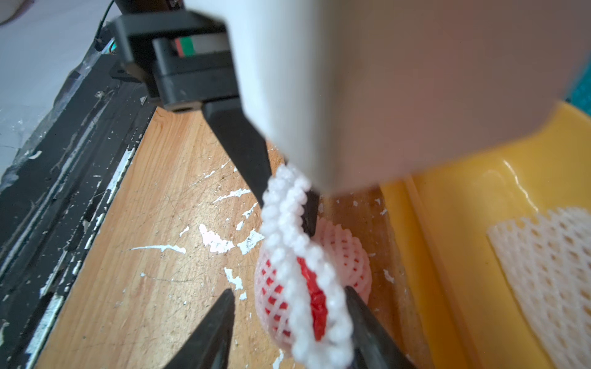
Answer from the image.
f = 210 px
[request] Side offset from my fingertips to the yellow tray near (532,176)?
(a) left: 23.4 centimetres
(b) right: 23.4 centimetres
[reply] b
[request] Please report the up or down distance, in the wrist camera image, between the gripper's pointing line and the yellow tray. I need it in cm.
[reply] up: 0.2 centimetres
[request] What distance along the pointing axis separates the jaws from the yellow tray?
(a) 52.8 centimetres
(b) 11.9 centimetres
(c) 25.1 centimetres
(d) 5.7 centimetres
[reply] b
